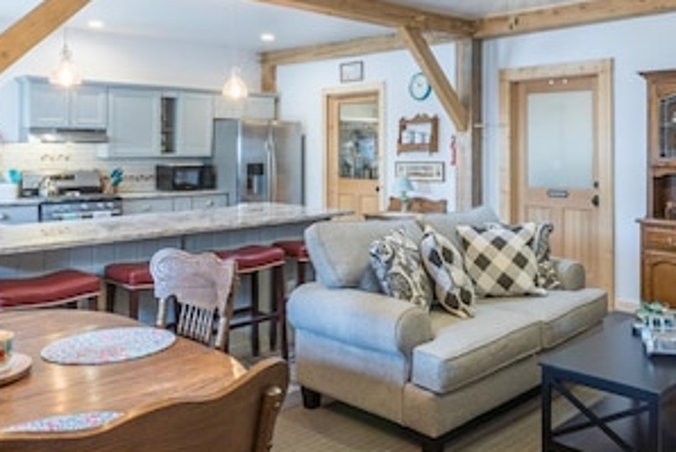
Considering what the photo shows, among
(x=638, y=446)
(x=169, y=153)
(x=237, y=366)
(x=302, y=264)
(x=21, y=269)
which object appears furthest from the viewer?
(x=169, y=153)

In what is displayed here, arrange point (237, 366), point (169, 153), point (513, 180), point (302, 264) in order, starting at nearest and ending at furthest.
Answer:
point (237, 366) < point (302, 264) < point (513, 180) < point (169, 153)

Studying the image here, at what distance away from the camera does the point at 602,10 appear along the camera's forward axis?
16.1 ft

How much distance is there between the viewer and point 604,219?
5357 mm

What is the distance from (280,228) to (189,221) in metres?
0.75

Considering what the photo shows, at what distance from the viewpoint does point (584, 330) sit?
3.84 m

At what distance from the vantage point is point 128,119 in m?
6.75

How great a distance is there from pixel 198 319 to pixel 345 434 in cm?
121

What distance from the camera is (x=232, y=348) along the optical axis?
15.1ft

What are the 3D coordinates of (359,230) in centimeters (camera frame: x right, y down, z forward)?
(13, 1, 363)

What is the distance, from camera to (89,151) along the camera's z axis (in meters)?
6.72

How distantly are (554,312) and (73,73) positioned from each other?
3.65 meters

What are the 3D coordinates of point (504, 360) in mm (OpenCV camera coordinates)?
(817, 632, 3181)

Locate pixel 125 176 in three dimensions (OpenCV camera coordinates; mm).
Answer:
(-2238, -570, 7115)

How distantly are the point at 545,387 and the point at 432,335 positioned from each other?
1.85 ft

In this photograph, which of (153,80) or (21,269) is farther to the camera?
(153,80)

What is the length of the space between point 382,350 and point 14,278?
197 centimetres

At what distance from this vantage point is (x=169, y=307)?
258 centimetres

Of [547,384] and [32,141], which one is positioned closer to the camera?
[547,384]

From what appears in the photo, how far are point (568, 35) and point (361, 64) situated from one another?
247cm

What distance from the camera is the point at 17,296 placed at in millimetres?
3264

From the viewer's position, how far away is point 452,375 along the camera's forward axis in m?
2.90

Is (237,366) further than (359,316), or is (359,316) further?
(359,316)
